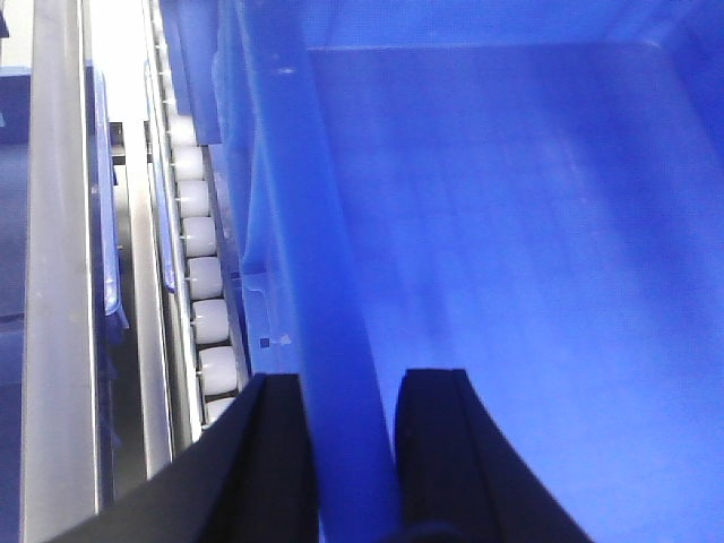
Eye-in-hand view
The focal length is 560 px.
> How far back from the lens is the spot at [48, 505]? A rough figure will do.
290 millimetres
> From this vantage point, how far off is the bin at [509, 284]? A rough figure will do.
307 millimetres
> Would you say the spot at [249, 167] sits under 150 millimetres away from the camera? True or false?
false
